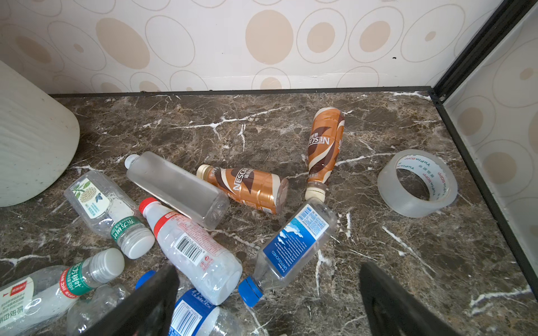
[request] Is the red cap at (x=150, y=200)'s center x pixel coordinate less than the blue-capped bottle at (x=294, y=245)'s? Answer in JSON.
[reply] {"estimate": "yes"}
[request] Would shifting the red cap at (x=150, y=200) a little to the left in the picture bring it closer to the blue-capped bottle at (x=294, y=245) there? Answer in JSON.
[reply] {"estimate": "no"}
